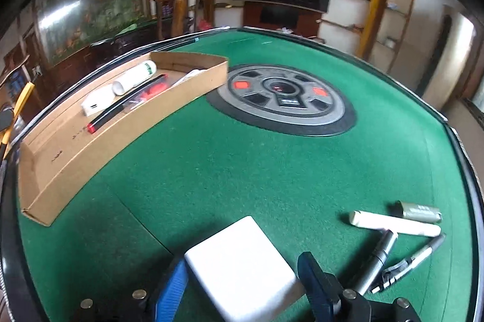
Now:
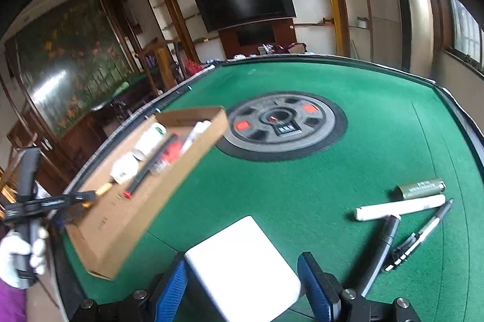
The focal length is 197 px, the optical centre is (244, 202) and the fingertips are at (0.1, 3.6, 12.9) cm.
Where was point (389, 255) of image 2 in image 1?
[380, 274]
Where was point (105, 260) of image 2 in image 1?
[41, 198]
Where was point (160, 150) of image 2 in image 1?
[142, 88]
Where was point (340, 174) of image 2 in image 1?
[339, 168]
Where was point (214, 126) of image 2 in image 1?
[211, 75]
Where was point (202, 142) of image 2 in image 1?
[190, 87]
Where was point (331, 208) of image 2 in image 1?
[324, 202]
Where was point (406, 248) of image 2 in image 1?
[396, 271]
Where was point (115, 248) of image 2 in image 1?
[56, 186]
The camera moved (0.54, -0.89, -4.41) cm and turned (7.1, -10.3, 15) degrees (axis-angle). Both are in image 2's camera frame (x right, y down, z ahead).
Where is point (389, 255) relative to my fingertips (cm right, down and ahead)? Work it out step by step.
Same point in image 1: (380, 274)
Lens distortion: large, but it has little effect on this depth
Corrected for the turn = (380, 274) rotated by (-7.1, 10.3, -15) degrees = (471, 266)
Disparity in x = 471 - 389 = 82 px
Pixels from centre = 471 - 244 = 227 px
Depth = (focal length × move right - pixels from centre × move ahead) / disparity = (197 × 0.54 - 227 × (-4.41)) / 82 = (106.38 - (-1001.07)) / 82 = 1107.45 / 82 = 13.5 cm
Right of the camera ≈ 12.9 cm
Down from the camera ≈ 4.7 cm
From the fingertips = (right, down, depth) - fingertips = (12.9, 4.7, 13.5) - (0.1, 3.6, 12.9) = (12.8, 1.1, 0.6) cm
Would the fingertips close on that exact spot? no
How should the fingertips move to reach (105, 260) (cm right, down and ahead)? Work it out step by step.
Same point in image 1: (41, 198)
Lens distortion: too large to triangulate
Depth ≈ 17.4 cm
Right of the camera ≈ -15.7 cm
Down from the camera ≈ 6.5 cm
From the fingertips = (right, down, depth) - fingertips = (-15.7, 6.5, 17.4) - (0.1, 3.6, 12.9) = (-15.8, 2.9, 4.5) cm
Would the fingertips close on that exact spot? no
